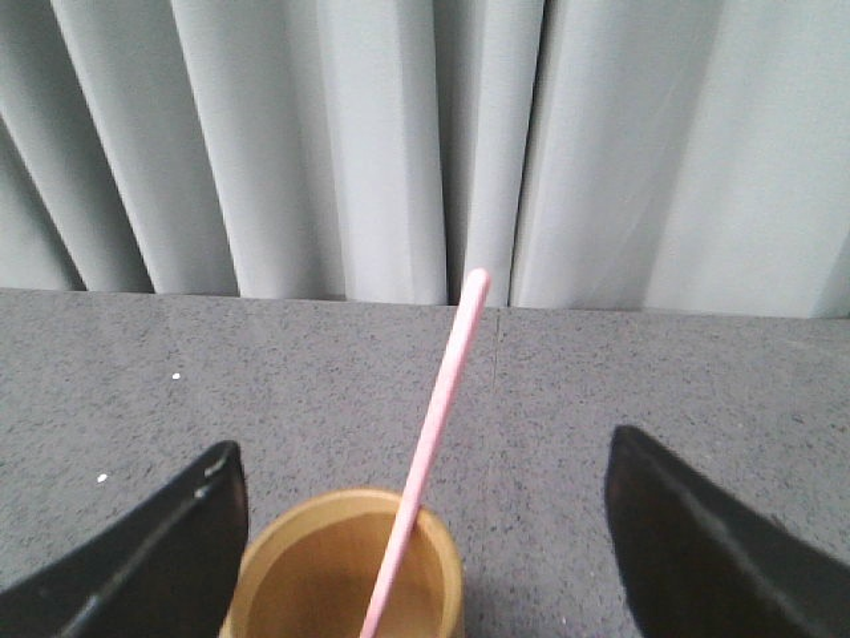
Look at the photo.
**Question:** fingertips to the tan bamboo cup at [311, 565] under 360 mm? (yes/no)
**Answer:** yes

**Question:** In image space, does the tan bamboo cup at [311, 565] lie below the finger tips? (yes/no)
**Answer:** Yes.

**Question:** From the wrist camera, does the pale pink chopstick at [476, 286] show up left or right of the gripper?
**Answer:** Should be right.

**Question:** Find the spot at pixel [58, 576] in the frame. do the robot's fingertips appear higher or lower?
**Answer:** In the frame, the robot's fingertips appear higher than the spot at pixel [58, 576].

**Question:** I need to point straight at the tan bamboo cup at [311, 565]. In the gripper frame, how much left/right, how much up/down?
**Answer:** Move the gripper 4.6 cm left and 11.5 cm down.

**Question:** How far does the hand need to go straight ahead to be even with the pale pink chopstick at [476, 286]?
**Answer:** Close to 12.0 cm.

